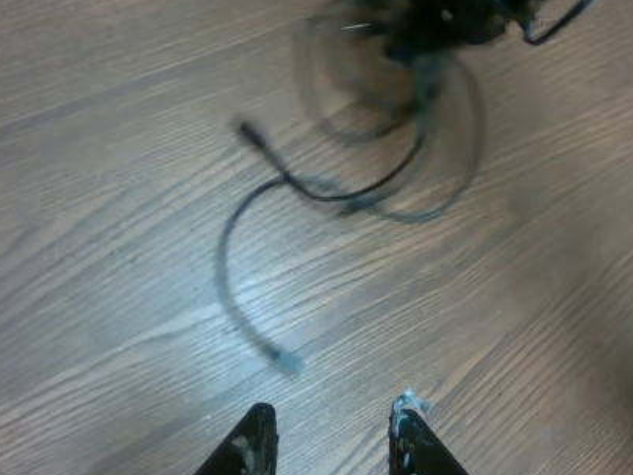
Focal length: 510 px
The remaining forward travel before the fingers are even with the small plug near x=286, y=360 is 27.9cm.
With respect to the fingers, the small plug near x=286, y=360 is located on the left.
